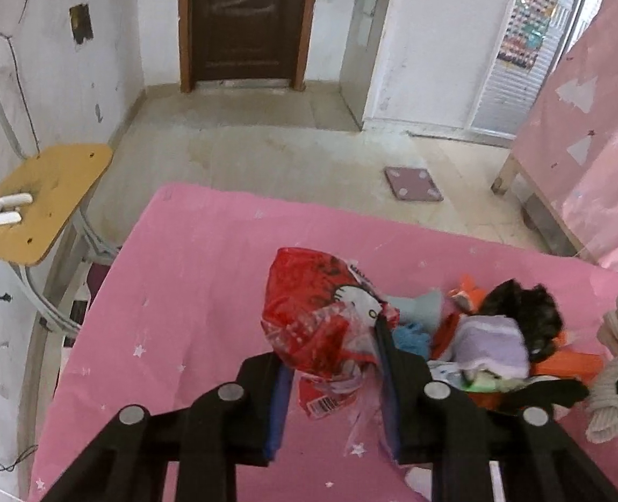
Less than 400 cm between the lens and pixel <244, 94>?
yes
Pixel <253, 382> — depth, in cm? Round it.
8 cm
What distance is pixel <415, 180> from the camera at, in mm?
1593 mm
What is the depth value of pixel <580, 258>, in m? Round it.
1.06 m
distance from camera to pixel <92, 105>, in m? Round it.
1.23 m
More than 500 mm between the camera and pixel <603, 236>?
yes
